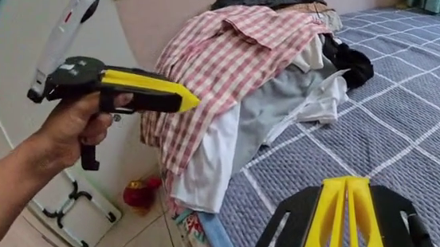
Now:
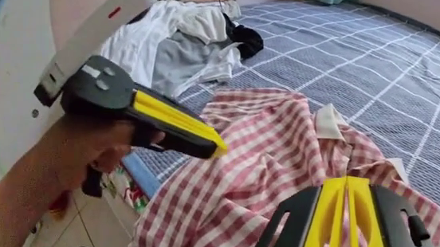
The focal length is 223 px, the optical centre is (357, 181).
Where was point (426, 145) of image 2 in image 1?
out of view
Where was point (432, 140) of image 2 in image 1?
out of view
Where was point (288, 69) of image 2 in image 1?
[404, 107]
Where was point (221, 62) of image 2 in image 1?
[323, 96]
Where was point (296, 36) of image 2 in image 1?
[408, 56]
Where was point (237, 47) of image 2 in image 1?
[342, 76]
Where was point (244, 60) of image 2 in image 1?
[351, 92]
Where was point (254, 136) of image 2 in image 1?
hidden
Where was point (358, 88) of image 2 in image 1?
out of view
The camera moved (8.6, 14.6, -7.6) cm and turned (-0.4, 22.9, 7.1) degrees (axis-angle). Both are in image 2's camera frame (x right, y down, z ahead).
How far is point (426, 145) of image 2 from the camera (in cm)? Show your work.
Match in image 1: out of view, so can't triangulate
Depth by eye ≈ 52.0 cm
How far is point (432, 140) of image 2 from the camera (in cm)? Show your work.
Match in image 1: out of view, so can't triangulate
Depth by eye ≈ 53.8 cm
